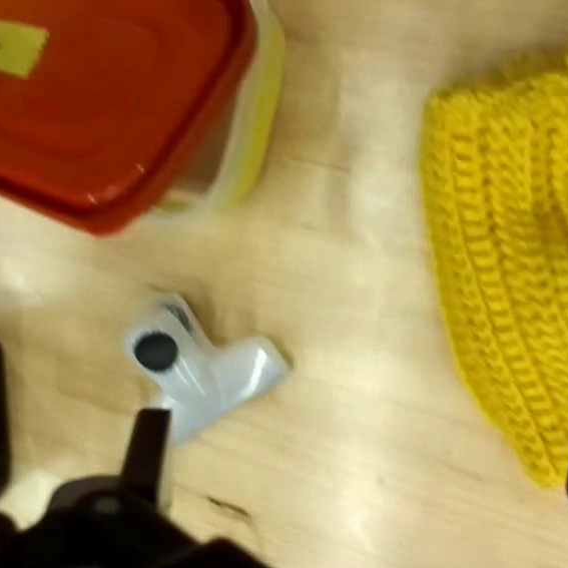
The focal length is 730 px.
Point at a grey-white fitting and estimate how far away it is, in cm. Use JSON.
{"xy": [211, 373], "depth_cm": 37.3}
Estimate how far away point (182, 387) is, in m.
0.373
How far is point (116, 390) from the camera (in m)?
0.428
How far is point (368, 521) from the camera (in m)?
0.392
